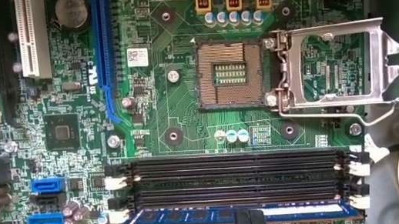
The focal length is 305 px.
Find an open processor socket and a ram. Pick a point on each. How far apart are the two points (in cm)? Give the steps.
Open processor socket: pixel (231, 72), depth ≈ 19.3 cm
Ram: pixel (180, 218), depth ≈ 18.5 cm
Difference in the image plane ≈ 9.6 cm
Depth difference = 19.3 − 18.5 = 0.8 cm
Distance = √(difference in the image plane² + depth difference²) = √(9.6² + 0.8²) = 9.6 cm
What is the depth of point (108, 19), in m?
0.184
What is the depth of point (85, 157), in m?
0.198
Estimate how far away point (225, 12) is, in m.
0.189
